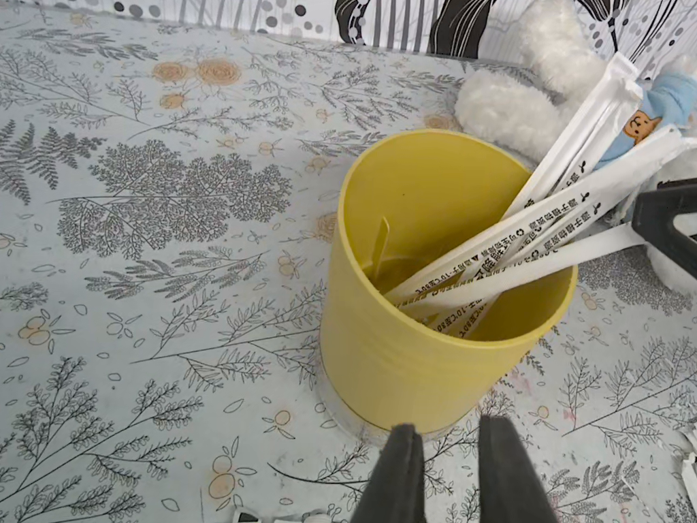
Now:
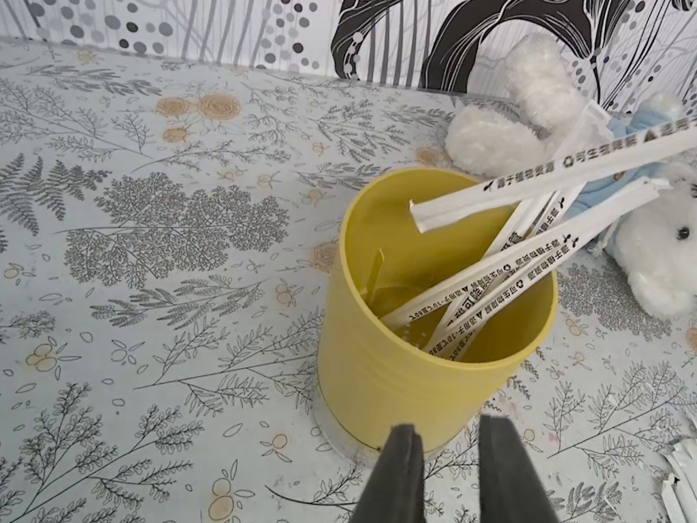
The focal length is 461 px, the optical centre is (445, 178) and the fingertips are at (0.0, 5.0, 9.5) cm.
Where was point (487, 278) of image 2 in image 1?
[499, 245]
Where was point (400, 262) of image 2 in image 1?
[407, 231]
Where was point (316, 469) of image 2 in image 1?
[320, 446]
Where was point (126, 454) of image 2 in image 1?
[123, 430]
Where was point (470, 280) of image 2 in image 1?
[481, 247]
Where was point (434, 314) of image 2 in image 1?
[443, 286]
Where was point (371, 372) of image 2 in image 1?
[375, 351]
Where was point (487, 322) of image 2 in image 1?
[500, 296]
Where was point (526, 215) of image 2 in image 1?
[543, 180]
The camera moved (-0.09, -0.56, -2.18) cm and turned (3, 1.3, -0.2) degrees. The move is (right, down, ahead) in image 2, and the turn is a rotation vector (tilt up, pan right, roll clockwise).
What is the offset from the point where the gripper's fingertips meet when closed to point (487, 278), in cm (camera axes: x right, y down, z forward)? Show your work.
Same point in image 1: (499, 245)
Lens distortion: small
With the camera's turn undone = (499, 245) rotated by (-3, -1.3, 0.2) degrees = (489, 270)
Parallax in y = 270 - 278 = -8 px, too small to triangulate
Depth ~ 26.1 cm
Right of the camera ~ 2.4 cm
Down from the camera ~ 5.3 cm
From the fingertips = (right, down, depth) - fingertips = (2.4, 5.3, 26.1) - (0.0, 5.0, 9.5) = (2.4, 0.3, 16.6) cm
Between the fingers? no
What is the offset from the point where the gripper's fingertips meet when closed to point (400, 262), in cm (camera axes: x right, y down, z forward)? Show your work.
Same point in image 1: (407, 231)
Lens distortion: small
With the camera's turn undone = (407, 231) rotated by (-3, -1.3, 0.2) degrees = (396, 256)
Parallax in y = 256 - 262 = -6 px, too small to triangulate
Depth ~ 31.9 cm
Right of the camera ~ -3.1 cm
Down from the camera ~ 5.5 cm
From the fingertips = (right, down, depth) - fingertips = (-3.1, 5.5, 31.9) - (0.0, 5.0, 9.5) = (-3.1, 0.5, 22.4) cm
Between the fingers? no
